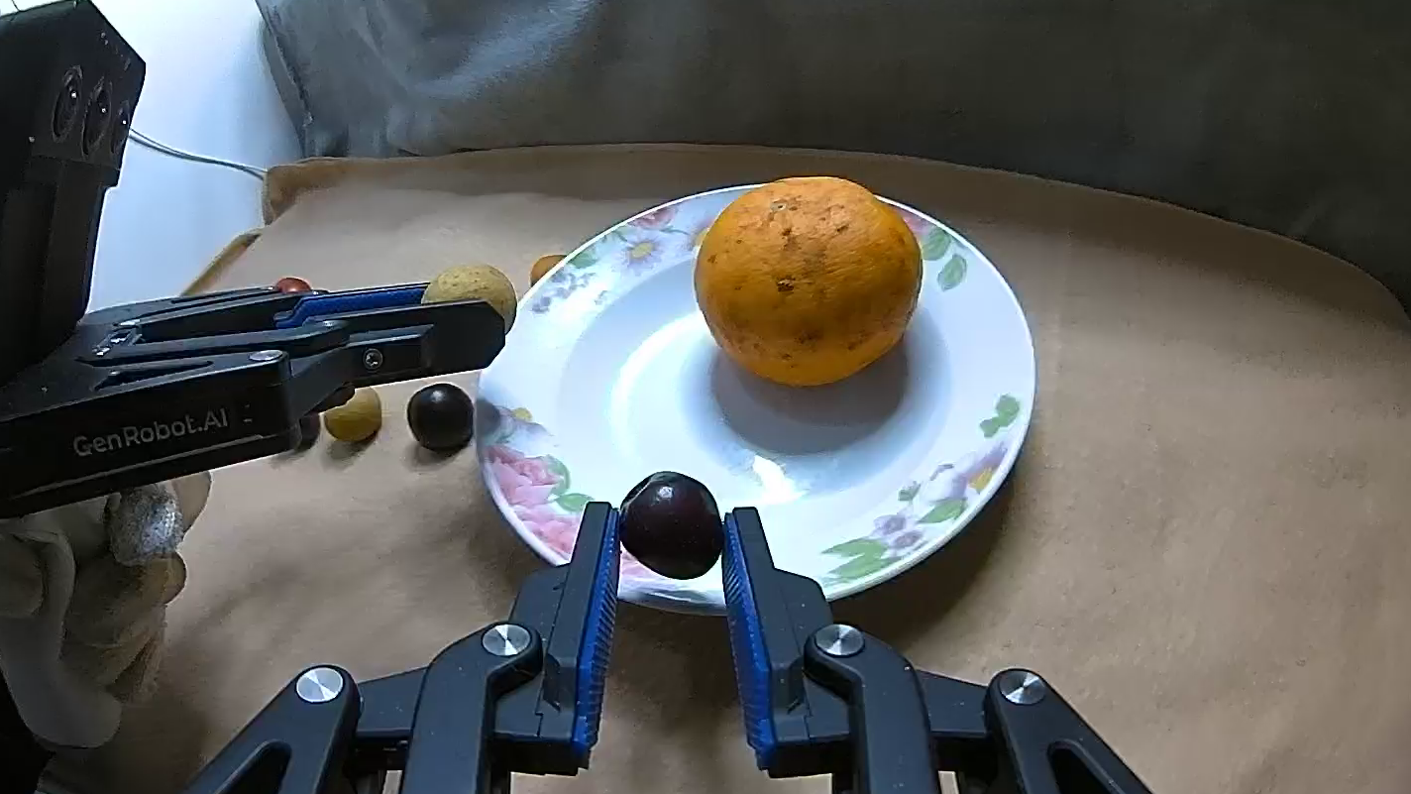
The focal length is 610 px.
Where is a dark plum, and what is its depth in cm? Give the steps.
Pixel: (672, 532)
Edge pixels: (671, 472), (671, 577)
Size in the image = 577 - 472 = 105 px
Actual size ≈ 2.1 cm
Depth = focal length × actual size / size in the image = 610 × 2.1 / 105 = 12.2 cm
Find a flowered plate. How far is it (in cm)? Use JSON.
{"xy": [611, 385], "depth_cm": 21.7}
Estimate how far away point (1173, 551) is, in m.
0.125
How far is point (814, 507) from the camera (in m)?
0.168
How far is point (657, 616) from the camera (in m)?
0.161
